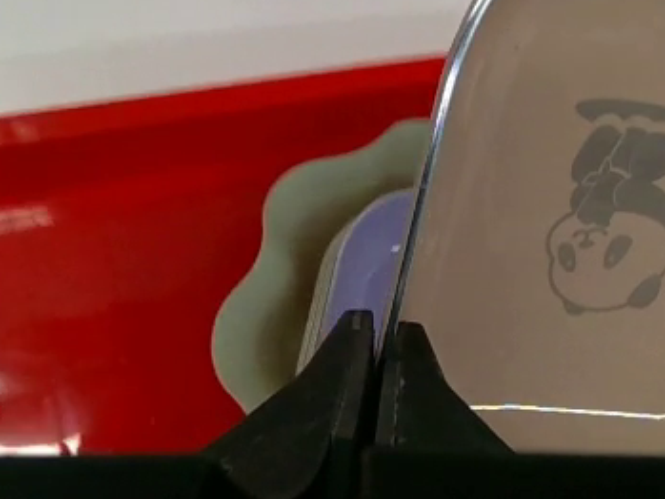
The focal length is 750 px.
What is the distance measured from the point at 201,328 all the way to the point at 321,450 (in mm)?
314

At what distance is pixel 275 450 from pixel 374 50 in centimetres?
39.4

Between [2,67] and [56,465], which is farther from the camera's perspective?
[2,67]

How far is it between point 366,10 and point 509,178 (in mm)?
320

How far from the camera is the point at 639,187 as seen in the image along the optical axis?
16.3 centimetres

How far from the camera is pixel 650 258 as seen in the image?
168mm

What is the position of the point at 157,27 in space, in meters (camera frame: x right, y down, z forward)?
(-0.092, -0.118, 0.408)

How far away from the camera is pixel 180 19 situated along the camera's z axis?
413 millimetres

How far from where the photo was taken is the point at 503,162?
0.157m

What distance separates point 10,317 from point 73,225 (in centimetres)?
5.1

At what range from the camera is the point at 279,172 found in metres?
0.408

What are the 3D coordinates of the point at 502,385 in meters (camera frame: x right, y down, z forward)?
(0.039, 0.031, 0.170)

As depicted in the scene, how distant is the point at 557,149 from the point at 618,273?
0.034 metres

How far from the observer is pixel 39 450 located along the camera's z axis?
0.357 meters

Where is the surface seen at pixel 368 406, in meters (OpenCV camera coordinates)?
(0.005, 0.021, 0.099)

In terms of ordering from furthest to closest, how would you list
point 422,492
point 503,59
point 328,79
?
1. point 328,79
2. point 503,59
3. point 422,492

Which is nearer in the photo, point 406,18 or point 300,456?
point 300,456

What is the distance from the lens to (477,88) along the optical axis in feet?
0.494

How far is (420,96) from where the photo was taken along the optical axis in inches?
14.79

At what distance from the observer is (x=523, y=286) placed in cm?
16.5

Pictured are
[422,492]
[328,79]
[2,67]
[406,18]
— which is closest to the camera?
[422,492]

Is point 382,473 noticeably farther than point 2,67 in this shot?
No

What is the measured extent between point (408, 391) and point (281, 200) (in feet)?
0.813
